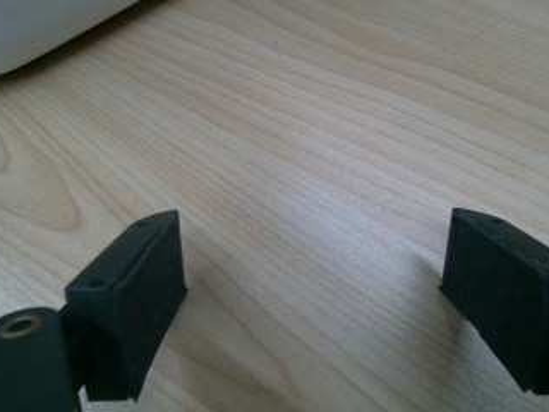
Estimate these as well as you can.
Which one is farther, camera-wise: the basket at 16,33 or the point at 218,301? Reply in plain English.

Looks like the basket at 16,33.

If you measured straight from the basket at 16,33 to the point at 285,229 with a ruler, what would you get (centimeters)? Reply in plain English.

My estimate is 11.6 cm.

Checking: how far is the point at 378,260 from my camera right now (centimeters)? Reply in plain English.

11.0 cm, roughly.

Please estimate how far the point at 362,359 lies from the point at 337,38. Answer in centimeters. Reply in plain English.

Estimated: 12.7 cm.

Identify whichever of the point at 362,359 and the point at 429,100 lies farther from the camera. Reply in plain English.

Probably the point at 429,100.

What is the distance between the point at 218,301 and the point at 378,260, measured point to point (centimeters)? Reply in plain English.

Just about 4.8 cm.

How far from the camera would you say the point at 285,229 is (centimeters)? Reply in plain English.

I'd estimate 11.5 cm.

